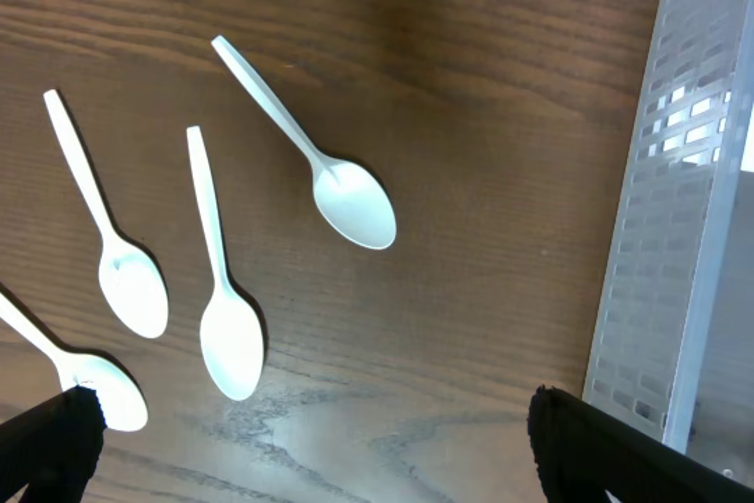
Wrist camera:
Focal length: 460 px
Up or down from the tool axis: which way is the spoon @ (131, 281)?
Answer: It's down in the gripper's frame.
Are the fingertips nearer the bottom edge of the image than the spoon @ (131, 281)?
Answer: Yes.
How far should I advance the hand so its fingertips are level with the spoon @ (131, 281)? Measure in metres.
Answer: 0.174 metres.
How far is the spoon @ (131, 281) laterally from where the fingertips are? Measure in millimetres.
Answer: Something like 111 millimetres to the left.
